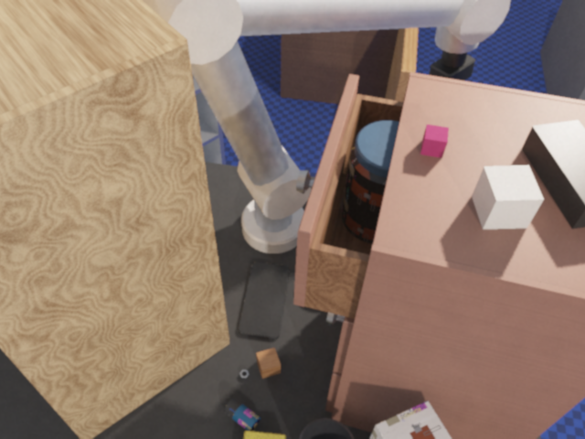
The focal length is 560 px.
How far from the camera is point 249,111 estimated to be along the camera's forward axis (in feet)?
2.505

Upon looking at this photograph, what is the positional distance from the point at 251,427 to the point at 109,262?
0.370 meters

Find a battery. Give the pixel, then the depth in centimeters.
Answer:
(241, 414), 81.7 centimeters

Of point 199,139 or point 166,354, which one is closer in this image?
point 199,139

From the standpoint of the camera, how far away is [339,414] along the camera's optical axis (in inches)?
32.05

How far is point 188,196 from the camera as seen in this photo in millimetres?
598

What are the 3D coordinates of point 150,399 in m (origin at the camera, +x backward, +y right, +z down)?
(-0.852, -0.221, 0.279)

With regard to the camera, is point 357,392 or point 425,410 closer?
point 425,410

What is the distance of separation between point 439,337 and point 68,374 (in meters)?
0.438

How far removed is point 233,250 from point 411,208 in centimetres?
55.7

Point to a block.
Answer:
[268,362]

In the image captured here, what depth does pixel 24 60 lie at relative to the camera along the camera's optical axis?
44.8 cm

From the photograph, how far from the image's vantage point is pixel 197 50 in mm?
632

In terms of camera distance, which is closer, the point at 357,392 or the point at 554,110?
the point at 554,110

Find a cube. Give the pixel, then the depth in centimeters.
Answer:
[506,197], 48.2 centimeters

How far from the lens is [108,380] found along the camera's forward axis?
73.5 centimetres

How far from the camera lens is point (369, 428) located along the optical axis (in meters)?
0.823

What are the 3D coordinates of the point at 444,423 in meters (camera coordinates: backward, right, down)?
(-0.737, 0.198, 0.267)

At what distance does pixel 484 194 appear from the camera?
1.651ft

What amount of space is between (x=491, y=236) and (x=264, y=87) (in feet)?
7.911
